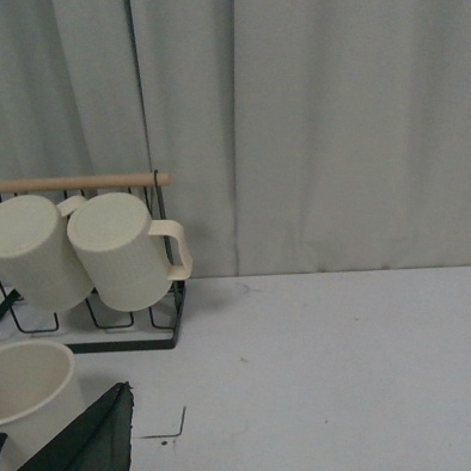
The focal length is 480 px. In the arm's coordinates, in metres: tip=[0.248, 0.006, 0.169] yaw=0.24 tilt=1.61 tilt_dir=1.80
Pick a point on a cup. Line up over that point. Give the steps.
Cup: pixel (115, 237)
Going straight down, the gripper lands: below the picture
Offset right in the picture ≈ -0.146 m
Offset up in the picture ≈ 0.315 m
Picture right, in the arm's axes = (cos(yaw), sin(yaw)) = (cos(0.24), sin(0.24)) = (0.971, 0.238)
Picture up, in the arm's axes = (-sin(yaw), cos(yaw)) = (-0.238, 0.971)
Move = offset right * picture right + offset up * picture up = -0.146 * (0.971, 0.238) + 0.315 * (-0.238, 0.971) = (-0.217, 0.271) m
New position = tip + move = (0.248, 0.006) + (-0.217, 0.271) = (0.031, 0.277) m
Distance to move = sqrt((-0.217)^2 + 0.271^2) = 0.347 m
Lined up before the move (within 0.02 m)? 0.347 >= 0.02, so no
